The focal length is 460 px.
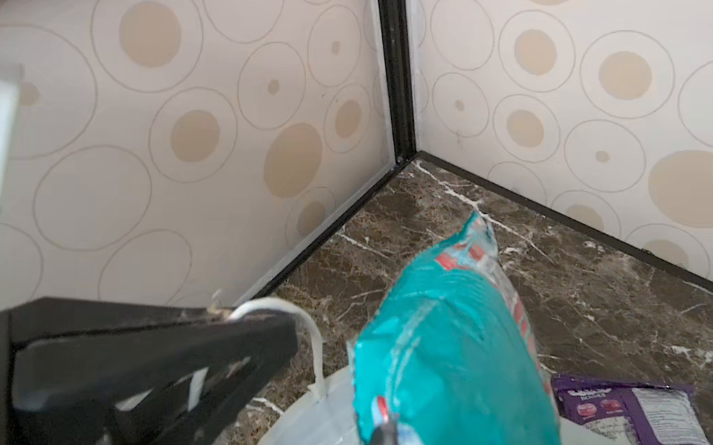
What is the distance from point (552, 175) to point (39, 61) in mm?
604

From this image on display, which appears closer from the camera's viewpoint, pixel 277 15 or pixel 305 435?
pixel 305 435

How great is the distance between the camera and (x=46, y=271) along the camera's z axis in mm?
476

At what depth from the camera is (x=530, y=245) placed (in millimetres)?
618

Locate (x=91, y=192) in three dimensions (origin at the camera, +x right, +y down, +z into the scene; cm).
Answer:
(-25.3, -3.0, 47.6)

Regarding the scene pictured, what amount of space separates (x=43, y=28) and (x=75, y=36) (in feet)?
0.07

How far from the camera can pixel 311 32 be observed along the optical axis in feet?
1.93

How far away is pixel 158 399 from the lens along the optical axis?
0.18m

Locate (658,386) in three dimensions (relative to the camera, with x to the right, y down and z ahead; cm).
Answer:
(31.1, 15.7, 45.7)

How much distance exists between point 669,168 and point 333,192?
0.47 metres

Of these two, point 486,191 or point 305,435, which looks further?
point 486,191

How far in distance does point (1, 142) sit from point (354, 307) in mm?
518

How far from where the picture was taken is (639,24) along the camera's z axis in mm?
451

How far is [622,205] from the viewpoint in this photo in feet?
1.96

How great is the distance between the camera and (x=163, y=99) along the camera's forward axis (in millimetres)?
486

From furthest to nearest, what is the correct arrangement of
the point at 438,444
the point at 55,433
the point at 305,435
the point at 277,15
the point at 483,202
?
1. the point at 483,202
2. the point at 277,15
3. the point at 305,435
4. the point at 55,433
5. the point at 438,444

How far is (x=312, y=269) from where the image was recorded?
652 millimetres

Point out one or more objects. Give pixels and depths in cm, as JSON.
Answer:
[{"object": "purple plastic packet", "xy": [663, 440], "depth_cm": 40.8}]
